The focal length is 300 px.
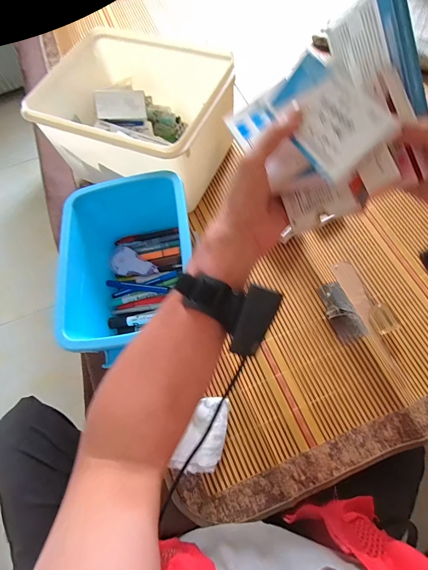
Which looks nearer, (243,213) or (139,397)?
(139,397)

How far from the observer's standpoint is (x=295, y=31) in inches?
34.89

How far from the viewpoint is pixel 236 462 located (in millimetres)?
455

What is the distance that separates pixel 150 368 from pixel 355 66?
409mm

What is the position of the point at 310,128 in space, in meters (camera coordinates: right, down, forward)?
(0.092, -0.150, 0.289)

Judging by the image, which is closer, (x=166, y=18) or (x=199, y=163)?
(x=199, y=163)

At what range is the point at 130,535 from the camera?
19.0 cm

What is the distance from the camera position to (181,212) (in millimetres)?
447

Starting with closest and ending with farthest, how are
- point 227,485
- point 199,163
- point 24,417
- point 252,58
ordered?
point 227,485
point 24,417
point 199,163
point 252,58

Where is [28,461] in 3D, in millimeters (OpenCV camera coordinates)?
(-310, 296, 506)

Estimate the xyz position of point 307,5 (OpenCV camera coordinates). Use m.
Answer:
(0.281, -0.840, 0.909)

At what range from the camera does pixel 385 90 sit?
1.028ft

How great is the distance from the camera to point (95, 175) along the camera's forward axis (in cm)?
65.1

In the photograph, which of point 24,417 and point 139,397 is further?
point 24,417

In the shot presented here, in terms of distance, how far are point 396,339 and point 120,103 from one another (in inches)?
27.85

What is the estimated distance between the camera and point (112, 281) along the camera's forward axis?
566mm

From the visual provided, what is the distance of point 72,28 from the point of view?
0.976 m

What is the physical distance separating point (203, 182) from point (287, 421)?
48.1 cm

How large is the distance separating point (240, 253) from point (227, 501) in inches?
14.46

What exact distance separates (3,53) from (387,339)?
7.004 ft

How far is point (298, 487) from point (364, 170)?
431 mm

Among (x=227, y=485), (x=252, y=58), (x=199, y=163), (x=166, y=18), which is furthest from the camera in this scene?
(x=166, y=18)

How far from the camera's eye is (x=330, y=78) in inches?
11.00
